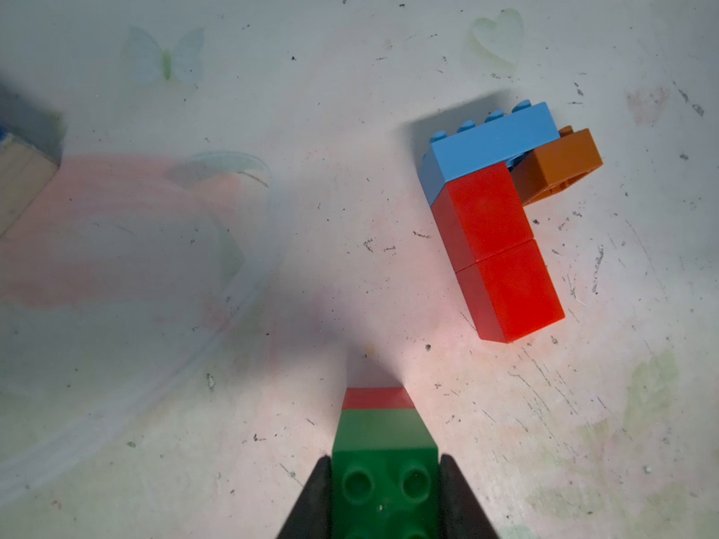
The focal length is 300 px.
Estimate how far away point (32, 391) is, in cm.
15.0
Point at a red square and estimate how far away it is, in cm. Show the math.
Location: (477, 210)
Edges: (464, 176), (495, 254)
Size in the image = √((495 - 464)² + (254 - 176)²) = 84 px
Real size ≈ 3.7 cm
Depth = focal length × real size / size in the image = 300 × 3.7 / 84 = 13.2 cm
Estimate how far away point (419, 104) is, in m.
0.177
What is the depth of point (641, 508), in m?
0.170
